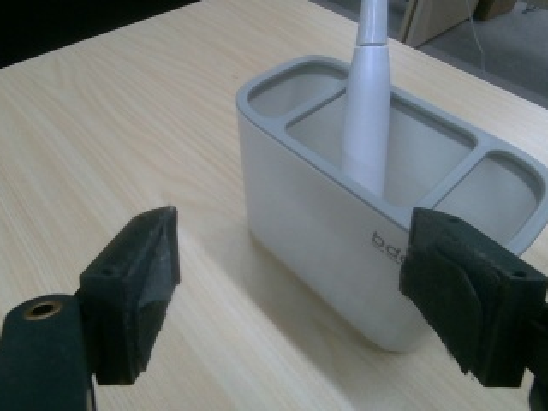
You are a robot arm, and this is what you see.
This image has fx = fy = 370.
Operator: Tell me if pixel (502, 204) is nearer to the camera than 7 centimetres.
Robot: No
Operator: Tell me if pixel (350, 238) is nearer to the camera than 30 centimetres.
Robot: Yes
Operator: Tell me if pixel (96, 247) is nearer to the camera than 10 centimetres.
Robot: No
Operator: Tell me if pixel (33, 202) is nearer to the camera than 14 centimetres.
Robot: No
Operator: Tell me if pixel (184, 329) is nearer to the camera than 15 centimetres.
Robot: No
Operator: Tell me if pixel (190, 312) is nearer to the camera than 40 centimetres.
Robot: Yes
